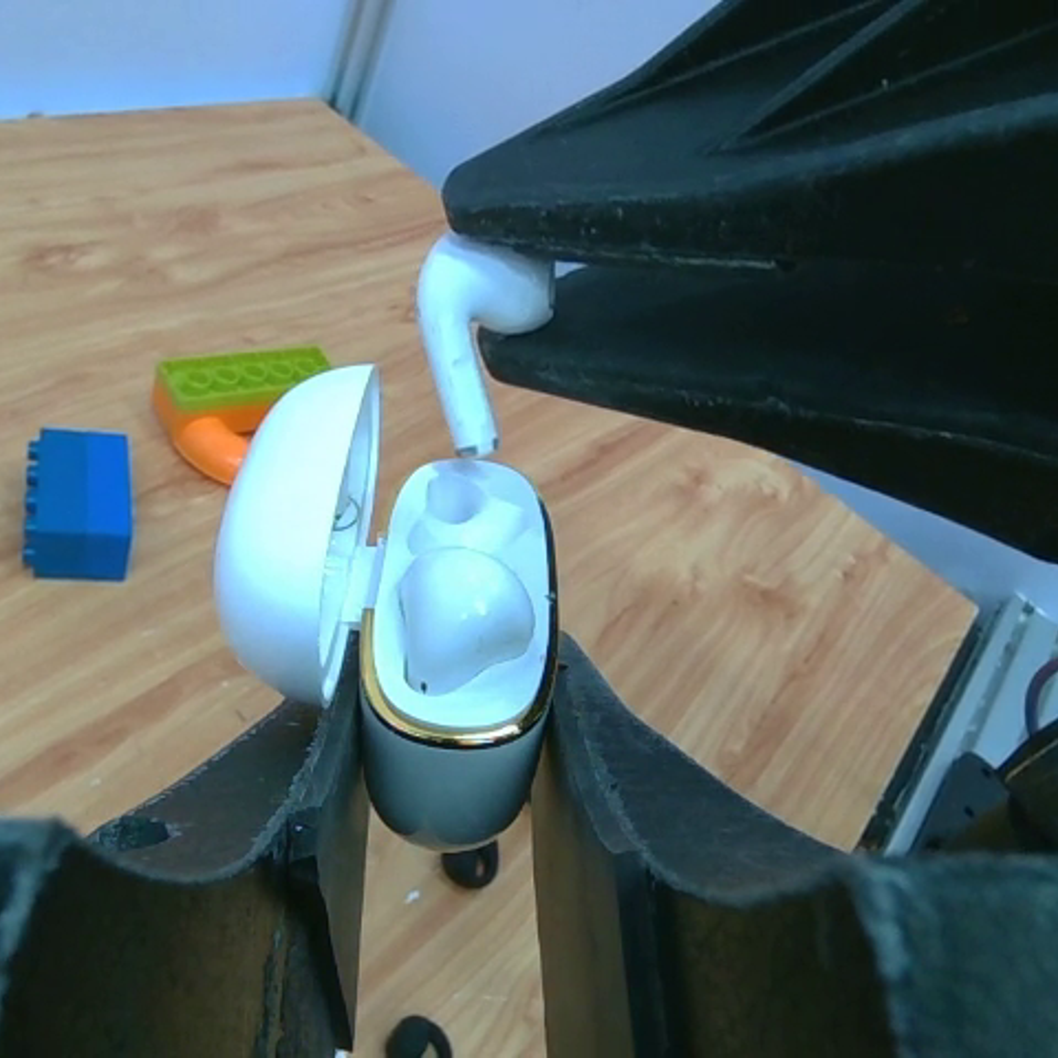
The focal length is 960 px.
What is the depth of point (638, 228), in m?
0.10
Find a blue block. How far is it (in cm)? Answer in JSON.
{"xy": [76, 530], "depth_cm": 39.9}
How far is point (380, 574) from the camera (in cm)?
11.4
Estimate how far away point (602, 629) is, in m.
0.52
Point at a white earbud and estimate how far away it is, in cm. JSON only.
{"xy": [486, 287], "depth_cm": 12.3}
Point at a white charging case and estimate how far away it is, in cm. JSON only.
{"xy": [439, 589], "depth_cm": 10.5}
